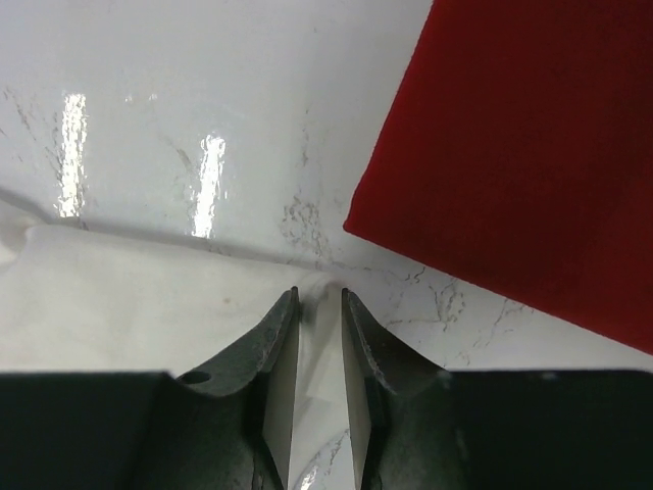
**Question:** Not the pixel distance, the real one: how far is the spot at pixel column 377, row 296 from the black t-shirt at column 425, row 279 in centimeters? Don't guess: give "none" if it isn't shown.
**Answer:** none

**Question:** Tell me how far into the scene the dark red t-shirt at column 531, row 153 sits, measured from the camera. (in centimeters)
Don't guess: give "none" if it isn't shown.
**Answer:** about 11.4 centimetres

